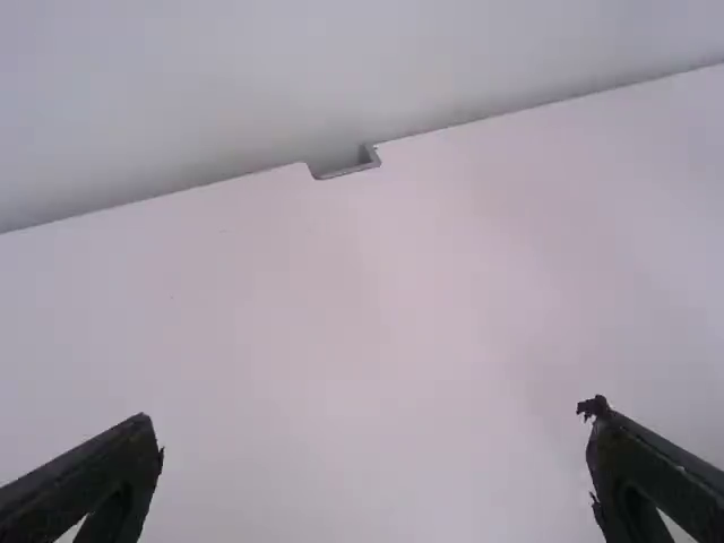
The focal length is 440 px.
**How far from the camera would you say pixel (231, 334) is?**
About 303 millimetres

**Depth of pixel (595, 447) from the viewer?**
About 92 millimetres

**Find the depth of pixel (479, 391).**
About 283 millimetres

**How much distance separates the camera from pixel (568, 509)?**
About 244 millimetres

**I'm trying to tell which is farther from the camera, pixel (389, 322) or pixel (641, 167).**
Pixel (641, 167)

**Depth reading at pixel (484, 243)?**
About 358 millimetres

